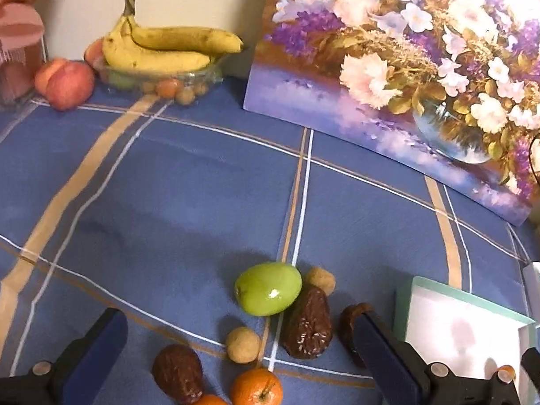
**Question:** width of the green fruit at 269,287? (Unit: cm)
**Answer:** 5.1 cm

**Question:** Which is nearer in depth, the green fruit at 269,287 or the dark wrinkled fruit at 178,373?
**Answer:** the dark wrinkled fruit

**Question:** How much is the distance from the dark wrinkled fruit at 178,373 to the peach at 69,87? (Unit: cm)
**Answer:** 37.8 cm

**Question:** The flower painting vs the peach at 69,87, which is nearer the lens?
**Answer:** the flower painting

